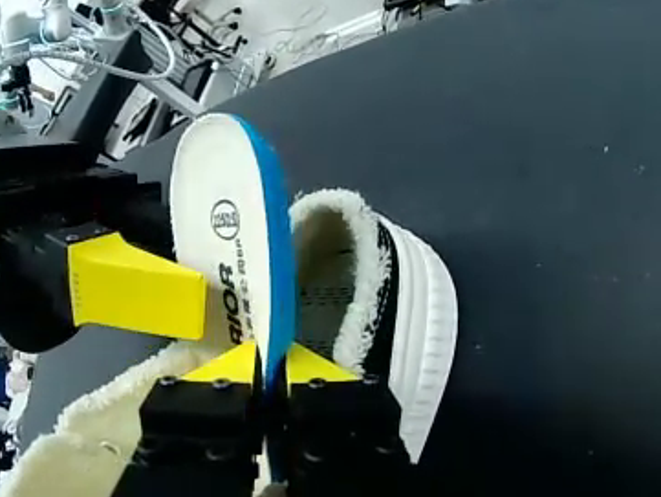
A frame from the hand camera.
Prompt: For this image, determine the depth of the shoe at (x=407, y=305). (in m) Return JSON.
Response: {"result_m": 0.116}

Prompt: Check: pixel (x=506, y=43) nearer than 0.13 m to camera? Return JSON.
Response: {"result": false}

